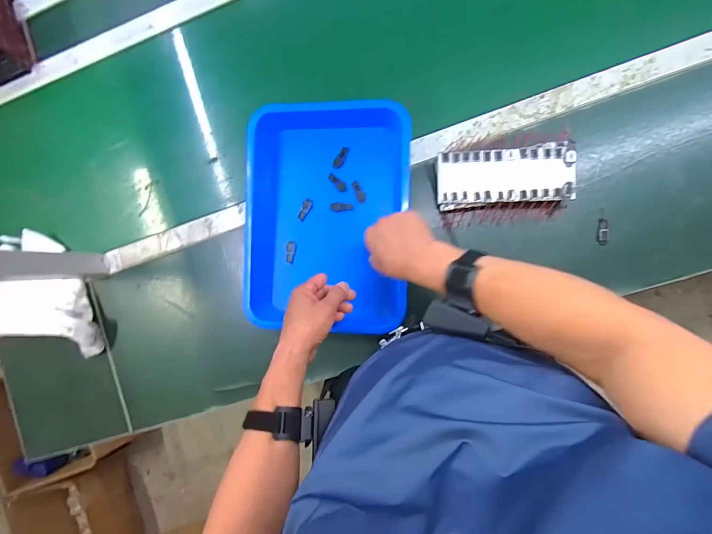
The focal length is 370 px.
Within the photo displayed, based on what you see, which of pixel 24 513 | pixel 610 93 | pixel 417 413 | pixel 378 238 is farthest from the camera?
pixel 24 513

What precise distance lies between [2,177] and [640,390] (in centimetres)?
103.9

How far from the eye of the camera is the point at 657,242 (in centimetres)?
57.3

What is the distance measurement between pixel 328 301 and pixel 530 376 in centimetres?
26.4

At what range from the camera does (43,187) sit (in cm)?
76.2

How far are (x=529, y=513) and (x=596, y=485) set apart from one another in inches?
1.52

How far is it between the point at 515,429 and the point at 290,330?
28.5 centimetres

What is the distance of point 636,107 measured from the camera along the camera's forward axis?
0.573m

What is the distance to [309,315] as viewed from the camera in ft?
1.562

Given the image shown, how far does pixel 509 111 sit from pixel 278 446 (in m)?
0.586

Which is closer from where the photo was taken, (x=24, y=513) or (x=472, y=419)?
(x=472, y=419)

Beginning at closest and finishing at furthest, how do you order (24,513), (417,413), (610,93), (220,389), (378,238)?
(417,413) < (378,238) < (610,93) < (220,389) < (24,513)

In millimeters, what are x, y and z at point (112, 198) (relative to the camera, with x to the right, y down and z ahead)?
(-574, -161, 868)

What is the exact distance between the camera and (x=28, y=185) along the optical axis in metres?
0.750

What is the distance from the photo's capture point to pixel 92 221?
84.4 cm

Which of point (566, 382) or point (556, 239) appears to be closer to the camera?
point (566, 382)

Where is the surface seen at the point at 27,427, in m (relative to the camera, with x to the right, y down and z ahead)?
(-0.626, 0.305, 0.704)

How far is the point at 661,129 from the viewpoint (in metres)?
0.561

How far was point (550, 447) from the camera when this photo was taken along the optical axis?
241 millimetres

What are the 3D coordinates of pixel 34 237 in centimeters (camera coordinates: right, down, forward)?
(-59.9, -5.5, 68.8)

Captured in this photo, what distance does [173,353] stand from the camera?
669 mm

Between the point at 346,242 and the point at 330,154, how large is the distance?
6.03 inches
